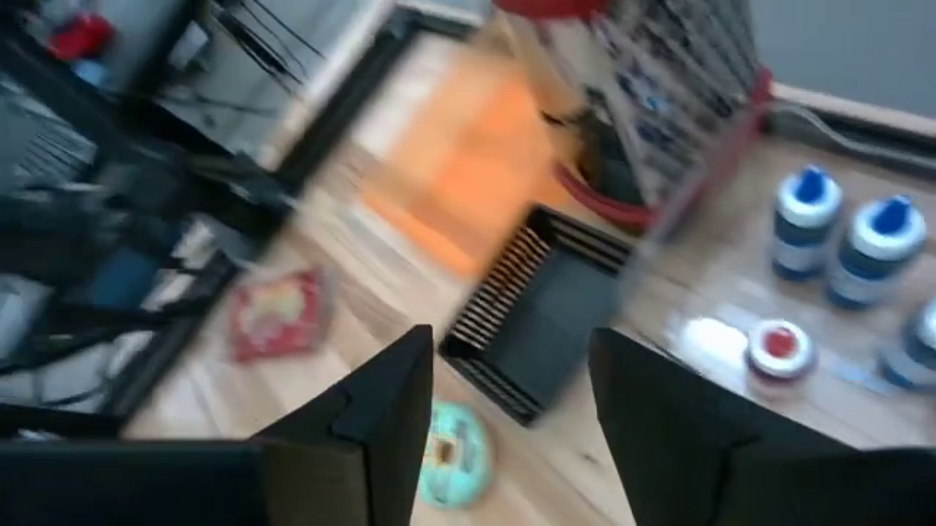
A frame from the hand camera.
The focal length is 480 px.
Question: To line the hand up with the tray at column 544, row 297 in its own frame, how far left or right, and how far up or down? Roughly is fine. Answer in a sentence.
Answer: It's 6 centimetres right and 12 centimetres down.

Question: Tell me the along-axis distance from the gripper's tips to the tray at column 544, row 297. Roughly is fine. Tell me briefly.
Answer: Around 30 centimetres forward.

